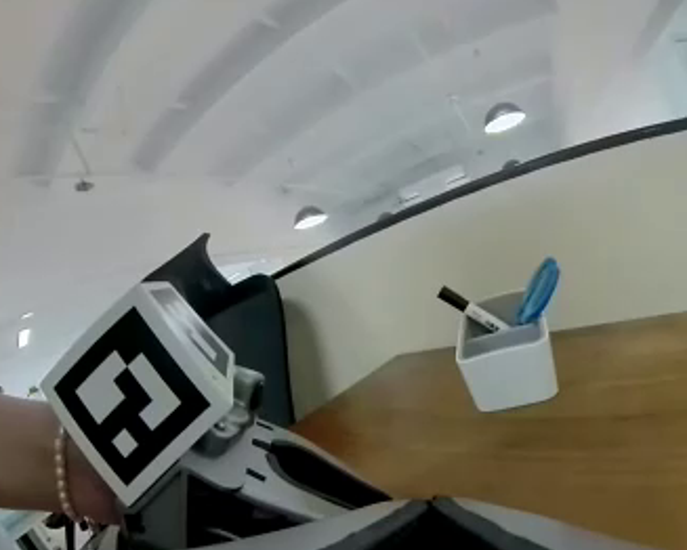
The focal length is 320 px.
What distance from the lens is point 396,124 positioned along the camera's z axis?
4.812 metres

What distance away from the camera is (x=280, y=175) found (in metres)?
5.524

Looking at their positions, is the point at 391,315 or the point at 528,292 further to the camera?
the point at 391,315

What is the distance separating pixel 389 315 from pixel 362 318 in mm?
66

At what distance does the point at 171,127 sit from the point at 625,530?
482.3 centimetres

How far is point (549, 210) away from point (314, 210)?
4.469m

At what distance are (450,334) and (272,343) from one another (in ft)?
1.204

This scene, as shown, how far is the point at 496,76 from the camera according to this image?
394.1 cm

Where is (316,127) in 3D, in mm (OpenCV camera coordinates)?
(-448, -2115, 4615)

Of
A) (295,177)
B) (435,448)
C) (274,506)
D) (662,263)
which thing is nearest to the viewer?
(274,506)

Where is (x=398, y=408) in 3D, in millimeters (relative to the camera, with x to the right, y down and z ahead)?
(63, 165, 366)

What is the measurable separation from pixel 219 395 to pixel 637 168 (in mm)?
628

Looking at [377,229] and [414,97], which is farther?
[414,97]

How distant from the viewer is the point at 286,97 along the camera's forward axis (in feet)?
13.043

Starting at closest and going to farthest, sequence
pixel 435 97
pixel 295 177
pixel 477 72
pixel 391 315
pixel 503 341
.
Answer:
pixel 503 341 → pixel 391 315 → pixel 477 72 → pixel 435 97 → pixel 295 177

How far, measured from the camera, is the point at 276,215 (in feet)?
19.759

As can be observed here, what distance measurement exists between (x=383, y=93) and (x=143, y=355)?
4797 millimetres

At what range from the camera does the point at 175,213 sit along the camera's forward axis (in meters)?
4.859

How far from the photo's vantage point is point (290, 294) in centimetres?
78.7

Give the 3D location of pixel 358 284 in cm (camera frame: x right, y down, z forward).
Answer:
(3.0, 1.9, 68.0)

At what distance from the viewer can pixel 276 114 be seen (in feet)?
13.854

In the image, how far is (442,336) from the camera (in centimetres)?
58.3

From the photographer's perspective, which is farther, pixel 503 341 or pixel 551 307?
pixel 551 307
